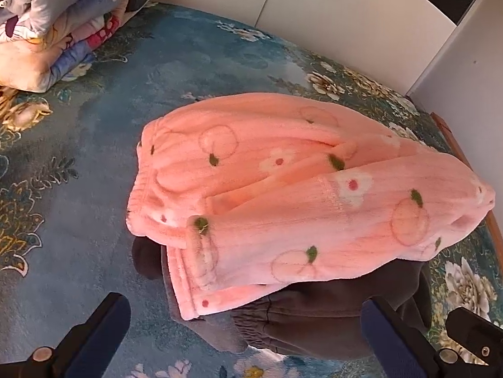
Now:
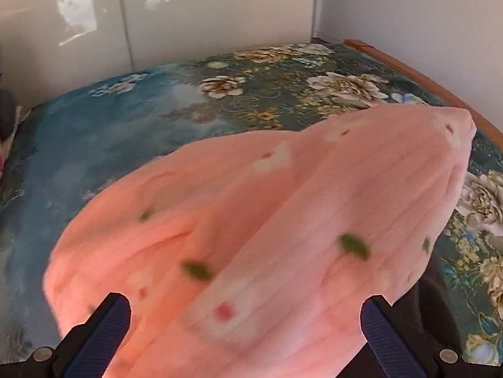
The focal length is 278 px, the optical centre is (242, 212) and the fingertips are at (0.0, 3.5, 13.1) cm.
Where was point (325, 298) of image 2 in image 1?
[394, 212]
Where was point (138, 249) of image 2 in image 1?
[291, 135]
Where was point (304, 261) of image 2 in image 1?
[394, 188]
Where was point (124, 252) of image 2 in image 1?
[279, 132]
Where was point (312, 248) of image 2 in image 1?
[399, 184]
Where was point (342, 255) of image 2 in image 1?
[410, 198]
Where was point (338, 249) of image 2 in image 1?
[409, 194]
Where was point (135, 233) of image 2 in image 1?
[296, 125]
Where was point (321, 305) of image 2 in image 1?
[390, 216]
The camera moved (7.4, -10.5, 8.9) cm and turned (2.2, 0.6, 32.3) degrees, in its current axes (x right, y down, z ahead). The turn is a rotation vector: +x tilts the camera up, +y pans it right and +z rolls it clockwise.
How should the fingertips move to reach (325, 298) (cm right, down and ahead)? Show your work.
Match in image 1: (394, 212)
Lens distortion: too large to triangulate
Estimated depth ≈ 13.6 cm
Right of the camera ≈ 4.4 cm
Down from the camera ≈ 4.5 cm
Offset = (right, down, depth) − fingertips = (4.4, 4.5, 13.6) − (0.0, 3.5, 13.1) = (4.4, 1.0, 0.5) cm
Is that point where the fingertips would close? maybe
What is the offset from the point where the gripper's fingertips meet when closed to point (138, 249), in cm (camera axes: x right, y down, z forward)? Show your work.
Match in image 1: (291, 135)
Lens distortion: small
Without the rotation = (291, 135) rotated by (-2.2, -0.6, -32.3) degrees = (242, 133)
Shift in y = 133 − 249 = -116 px
Pixels from centre = 133 − 212 = -79 px
Depth = (focal length × move down − pixels from centre × move ahead) ÷ shift = (278 × (-10.5) − (-79) × 8.9) ÷ (-116) = (-2919 − (-703.1)) ÷ (-116) = -2215.9 ÷ (-116) = 19.1 cm
Right of the camera ≈ -7.5 cm
Down from the camera ≈ 2.7 cm
Offset = (right, down, depth) − fingertips = (-7.5, 2.7, 19.1) − (0.0, 3.5, 13.1) = (-7.5, -0.8, 6.0) cm
Is that point where the fingertips would close? no
